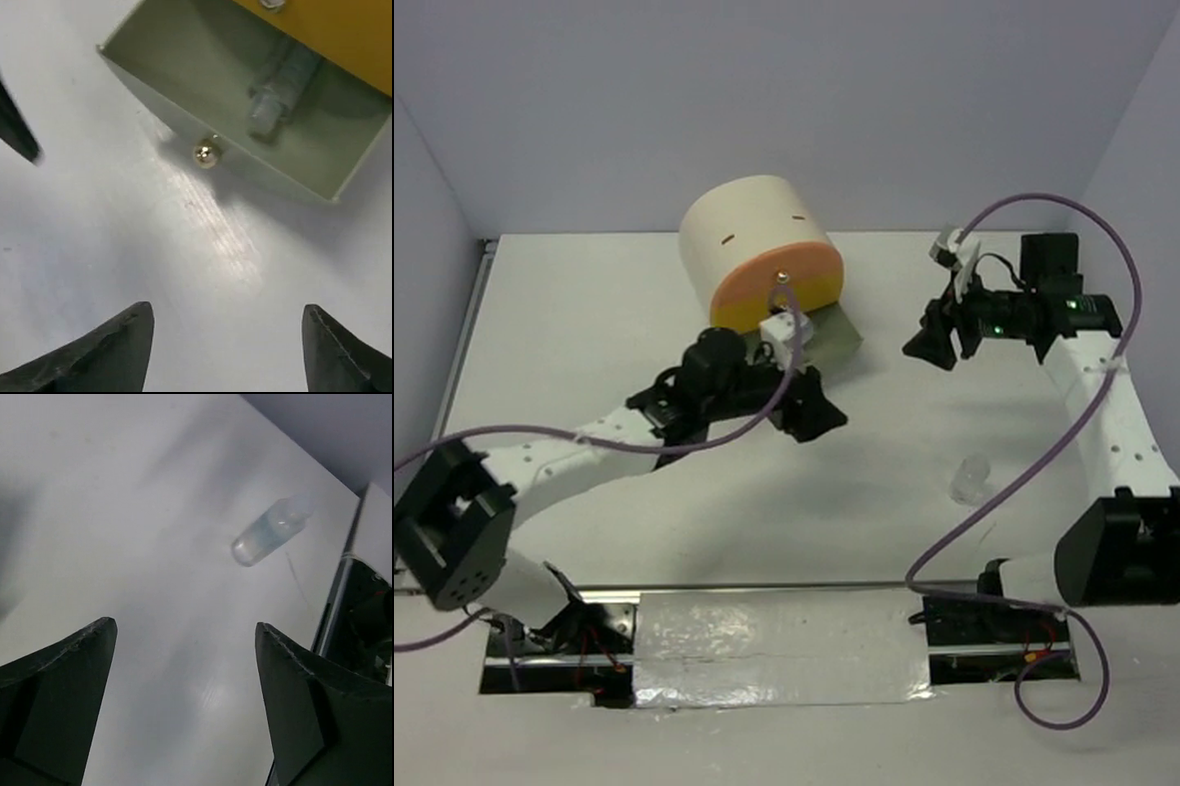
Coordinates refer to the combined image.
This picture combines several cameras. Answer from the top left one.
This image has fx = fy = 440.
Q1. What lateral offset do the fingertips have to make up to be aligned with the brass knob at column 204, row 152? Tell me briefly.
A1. Roughly 1.0 inches left.

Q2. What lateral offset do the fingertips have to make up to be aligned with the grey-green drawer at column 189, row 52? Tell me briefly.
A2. Roughly 1.7 inches left.

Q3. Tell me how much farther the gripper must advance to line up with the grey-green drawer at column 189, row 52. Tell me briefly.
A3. Roughly 11.7 inches.

